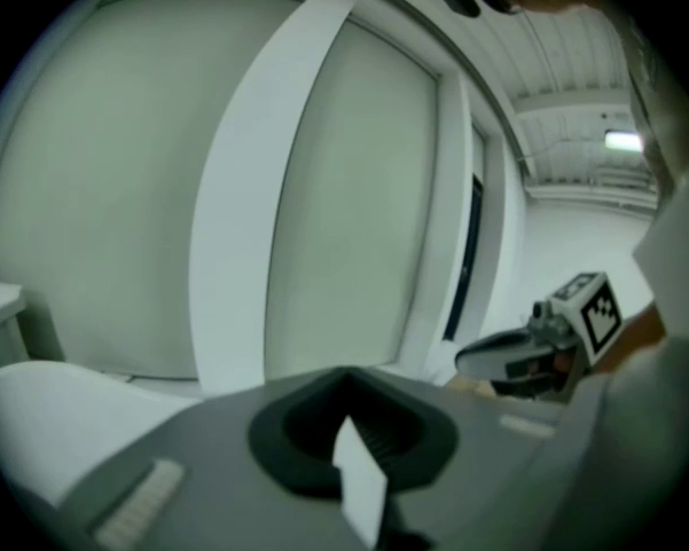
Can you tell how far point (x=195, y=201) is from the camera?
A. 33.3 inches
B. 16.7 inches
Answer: B
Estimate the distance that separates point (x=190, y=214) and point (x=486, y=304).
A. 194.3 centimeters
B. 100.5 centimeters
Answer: A
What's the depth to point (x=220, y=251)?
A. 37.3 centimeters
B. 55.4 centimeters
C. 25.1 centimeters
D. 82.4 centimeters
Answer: A
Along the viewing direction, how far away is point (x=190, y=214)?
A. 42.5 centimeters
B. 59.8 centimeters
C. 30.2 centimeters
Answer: A
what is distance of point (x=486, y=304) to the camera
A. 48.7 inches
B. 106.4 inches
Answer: A
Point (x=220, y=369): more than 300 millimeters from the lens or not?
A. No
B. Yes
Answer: B
